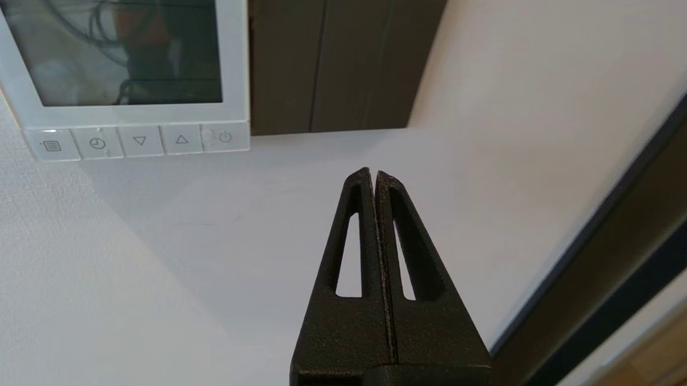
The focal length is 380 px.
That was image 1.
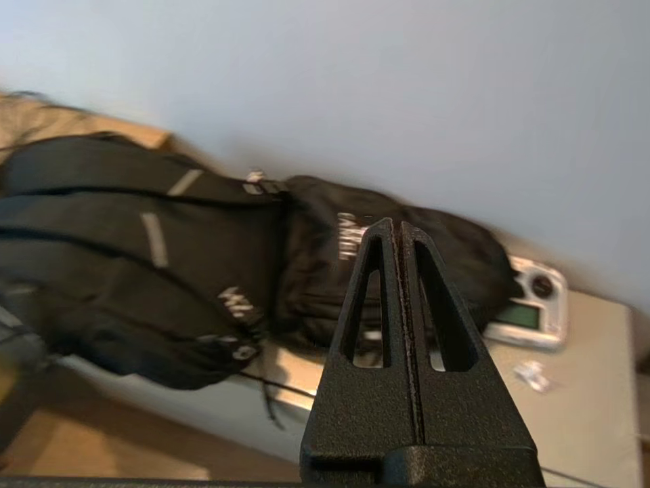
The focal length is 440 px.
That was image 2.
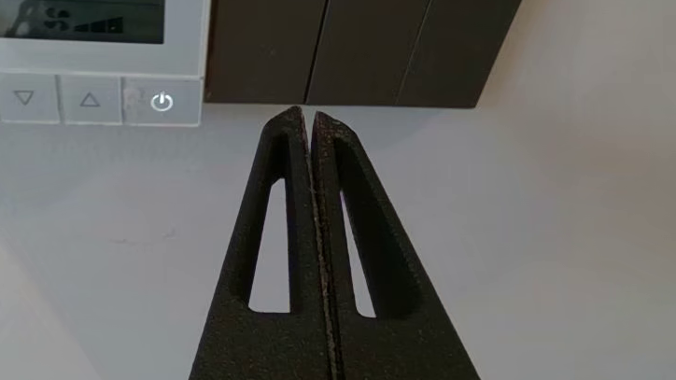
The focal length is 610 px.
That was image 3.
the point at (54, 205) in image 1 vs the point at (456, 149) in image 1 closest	point at (54, 205) in image 1
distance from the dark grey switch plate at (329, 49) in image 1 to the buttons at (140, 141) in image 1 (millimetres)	89
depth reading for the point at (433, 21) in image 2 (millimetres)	527
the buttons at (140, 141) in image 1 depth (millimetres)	158
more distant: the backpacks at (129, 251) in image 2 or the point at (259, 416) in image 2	point at (259, 416) in image 2
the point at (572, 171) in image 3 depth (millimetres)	235
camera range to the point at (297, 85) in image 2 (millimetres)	672
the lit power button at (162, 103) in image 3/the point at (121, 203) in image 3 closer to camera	lit power button at (162, 103) in image 3
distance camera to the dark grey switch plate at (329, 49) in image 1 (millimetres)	164
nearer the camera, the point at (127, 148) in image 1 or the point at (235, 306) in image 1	point at (127, 148) in image 1
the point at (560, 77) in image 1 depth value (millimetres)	229
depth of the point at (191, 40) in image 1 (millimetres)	139
